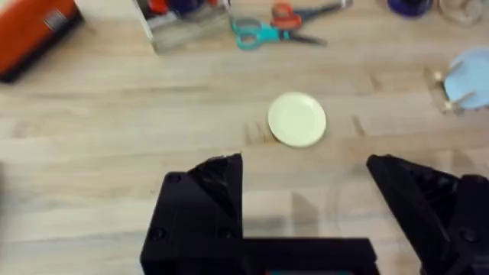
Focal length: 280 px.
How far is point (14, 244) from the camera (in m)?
0.46
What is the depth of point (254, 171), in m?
0.52
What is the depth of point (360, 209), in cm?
50.8
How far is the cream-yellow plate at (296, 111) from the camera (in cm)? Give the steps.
True size ≈ 11.4 cm
Opposite edges: (268, 119), (325, 119)
Size in pixels = 325 - 268 = 57 px
Depth = focal length · true size / size in pixels = 280 · 11.4 / 57 = 56.0 cm
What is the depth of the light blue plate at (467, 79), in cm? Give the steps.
True size ≈ 11.1 cm
Opposite edges: (466, 51), (466, 108)
Size in pixels = 108 - 51 = 57 px
Depth = focal length · true size / size in pixels = 280 · 11.1 / 57 = 54.5 cm
